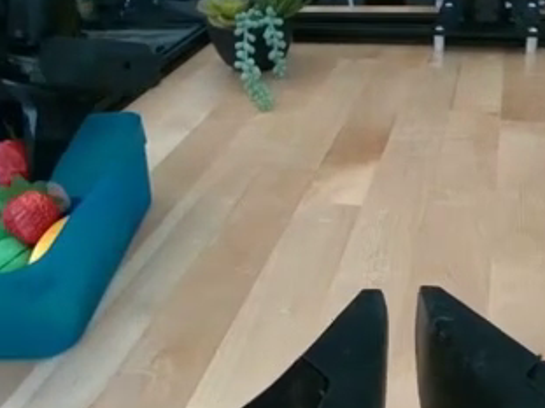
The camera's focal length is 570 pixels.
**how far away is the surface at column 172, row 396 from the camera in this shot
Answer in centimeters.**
28.7

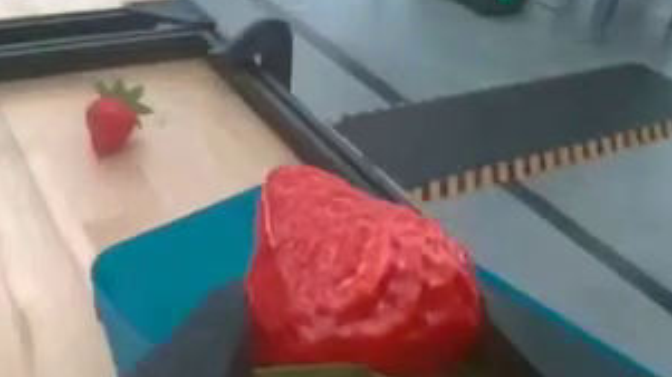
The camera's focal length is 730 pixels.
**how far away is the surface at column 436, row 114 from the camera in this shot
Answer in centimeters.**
244.9

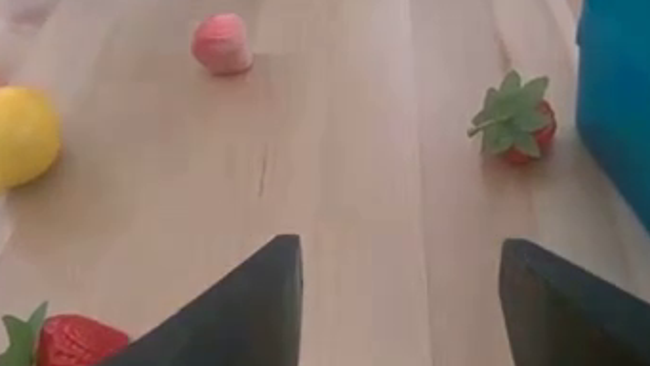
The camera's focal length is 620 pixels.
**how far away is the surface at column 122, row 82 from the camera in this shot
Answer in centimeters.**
35.8

